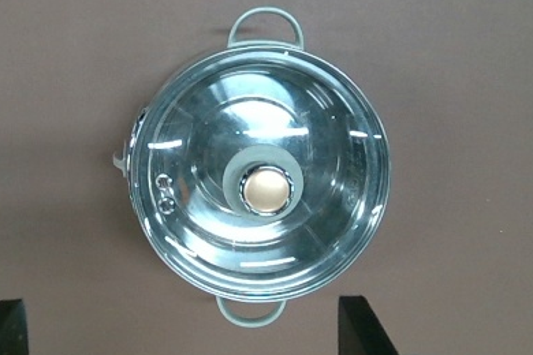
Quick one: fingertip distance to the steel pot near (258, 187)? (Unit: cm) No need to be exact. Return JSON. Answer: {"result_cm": 28}
